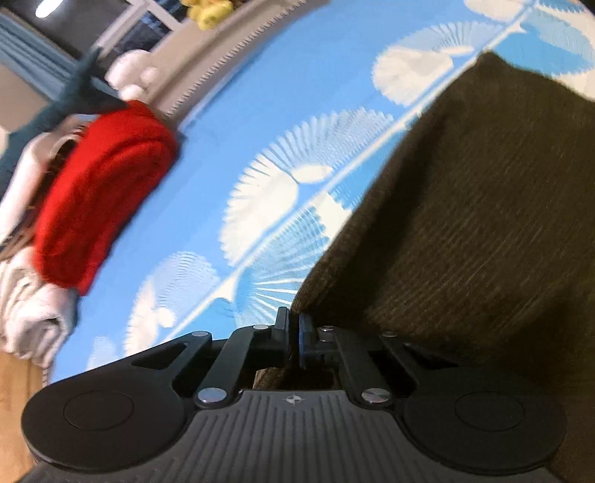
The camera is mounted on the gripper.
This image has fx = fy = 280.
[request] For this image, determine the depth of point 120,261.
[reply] 24.9 inches
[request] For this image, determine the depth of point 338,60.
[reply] 17.1 inches
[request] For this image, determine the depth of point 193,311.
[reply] 14.4 inches
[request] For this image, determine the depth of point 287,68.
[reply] 21.2 inches
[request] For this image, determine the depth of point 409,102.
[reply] 11.7 inches
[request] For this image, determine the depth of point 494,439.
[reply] 1.4 inches
